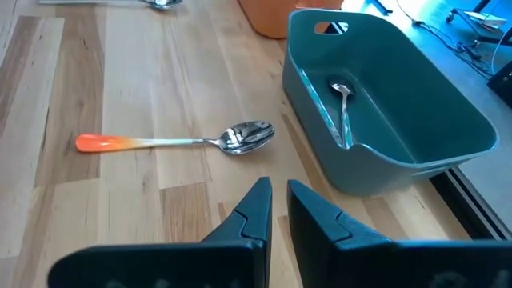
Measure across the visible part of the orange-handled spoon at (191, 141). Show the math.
Actual span ~ 16.6 cm
Edge pixels: (79, 151), (273, 135)
Span in the image = sqrt((273 - 79)**2 + (151 - 135)**2) = 195 px
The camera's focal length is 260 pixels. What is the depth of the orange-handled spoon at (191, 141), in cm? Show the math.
Depth = focal length * actual span / span in the image = 260 * 16.6 / 195 = 22.1 cm
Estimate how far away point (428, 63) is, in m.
0.271
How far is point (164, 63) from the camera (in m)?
0.301
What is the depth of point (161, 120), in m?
0.253
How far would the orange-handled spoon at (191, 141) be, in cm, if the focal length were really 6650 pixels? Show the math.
Depth = focal length * actual span / span in the image = 6650 * 16.6 / 195 = 566.1 cm
